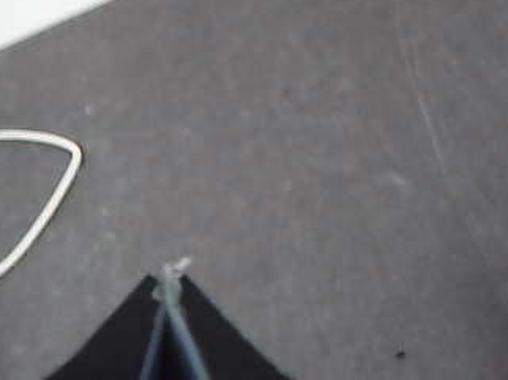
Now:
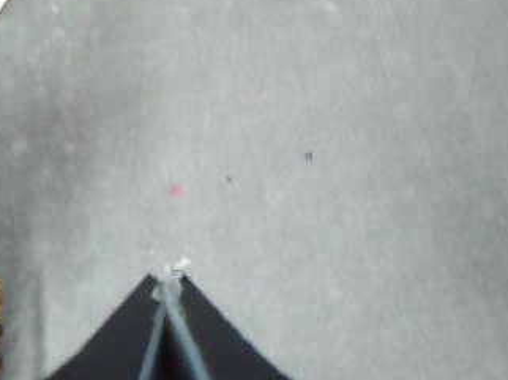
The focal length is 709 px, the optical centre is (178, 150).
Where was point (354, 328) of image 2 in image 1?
out of view
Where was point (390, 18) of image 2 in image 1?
[471, 187]
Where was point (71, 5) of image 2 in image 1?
[122, 207]
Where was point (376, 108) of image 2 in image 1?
[473, 290]
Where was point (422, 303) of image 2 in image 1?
out of view
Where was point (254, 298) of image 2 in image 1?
out of view
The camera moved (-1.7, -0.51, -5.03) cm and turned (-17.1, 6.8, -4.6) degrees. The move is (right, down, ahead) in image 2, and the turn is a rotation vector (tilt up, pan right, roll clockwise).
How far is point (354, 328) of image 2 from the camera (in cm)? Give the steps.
In image 1: out of view, so can't triangulate
Estimated depth ≈ 39.0 cm
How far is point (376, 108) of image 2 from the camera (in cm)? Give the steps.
In image 1: (473, 290)
Lens distortion: small
With the camera's turn undone = (473, 290) rotated by (17.1, -6.8, 4.6) degrees = (371, 94)
Disparity in y = 94 − 108 = -14 px
Pixels from centre = 94 − 150 = -56 px
Depth = (focal length × move down − pixels from centre × move ahead) / disparity = (709 × (-0.51) − (-56) × (-5.03)) / (-14) = (-361.59 − 281.68) / (-14) = -643.27 / (-14) = 45.9 cm
